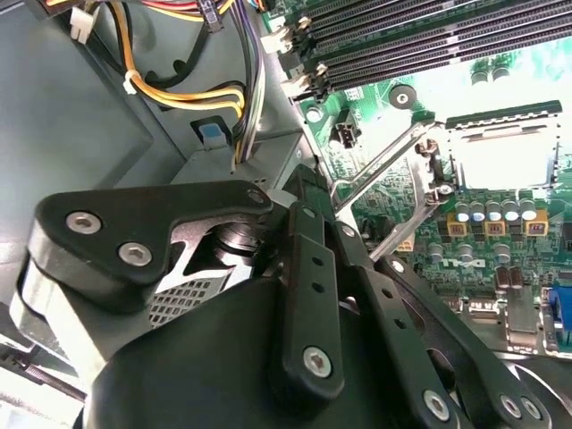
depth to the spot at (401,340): 7.8 centimetres.
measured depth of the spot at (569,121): 14.1 centimetres.
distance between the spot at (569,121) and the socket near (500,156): 2.7 centimetres.
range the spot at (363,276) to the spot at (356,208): 12.4 centimetres.
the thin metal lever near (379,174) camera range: 18.6 centimetres.
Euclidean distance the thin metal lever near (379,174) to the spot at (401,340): 12.1 centimetres.
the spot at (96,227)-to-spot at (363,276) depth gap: 2.5 centimetres.
